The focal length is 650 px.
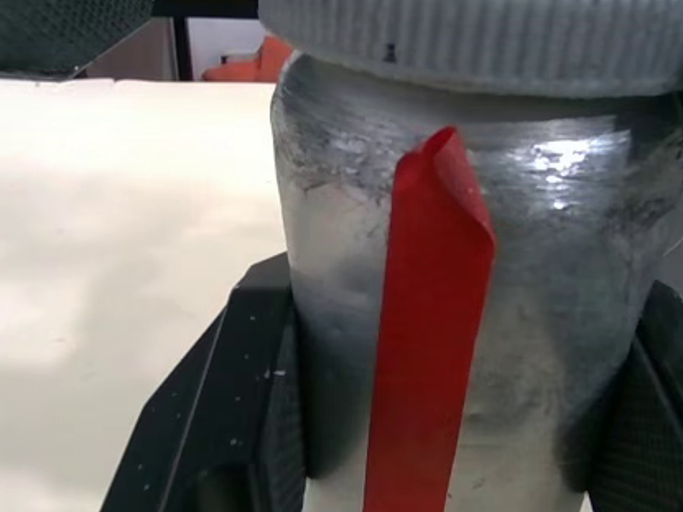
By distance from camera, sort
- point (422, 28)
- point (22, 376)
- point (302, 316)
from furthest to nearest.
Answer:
point (22, 376) → point (302, 316) → point (422, 28)

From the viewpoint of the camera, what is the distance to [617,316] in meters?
0.065

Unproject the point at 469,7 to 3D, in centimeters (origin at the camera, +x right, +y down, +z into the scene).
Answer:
(1.1, -2.0, 5.2)

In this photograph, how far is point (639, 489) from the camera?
67mm

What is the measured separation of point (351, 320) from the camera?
0.067 meters

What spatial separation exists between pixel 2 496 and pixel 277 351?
250 millimetres

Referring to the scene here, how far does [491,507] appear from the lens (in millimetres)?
74

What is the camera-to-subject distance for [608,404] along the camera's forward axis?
0.072 metres

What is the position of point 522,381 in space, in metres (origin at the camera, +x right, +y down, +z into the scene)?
(0.018, 0.013, 0.065)

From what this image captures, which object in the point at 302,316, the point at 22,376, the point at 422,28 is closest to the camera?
the point at 422,28

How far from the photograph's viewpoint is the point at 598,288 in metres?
0.062

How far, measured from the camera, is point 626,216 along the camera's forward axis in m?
0.060

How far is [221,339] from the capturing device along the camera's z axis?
70 mm

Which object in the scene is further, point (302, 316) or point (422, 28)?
point (302, 316)

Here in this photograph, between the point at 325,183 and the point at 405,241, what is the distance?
1.0cm

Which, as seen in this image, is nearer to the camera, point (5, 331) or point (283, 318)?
point (283, 318)

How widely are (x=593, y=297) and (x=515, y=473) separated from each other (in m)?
0.023

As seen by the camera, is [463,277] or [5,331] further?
[5,331]

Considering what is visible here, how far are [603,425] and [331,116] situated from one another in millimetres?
47

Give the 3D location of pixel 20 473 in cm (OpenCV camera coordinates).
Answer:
(-12.9, 8.8, 27.5)

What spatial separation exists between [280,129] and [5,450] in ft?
0.899

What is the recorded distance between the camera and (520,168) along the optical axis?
0.189ft
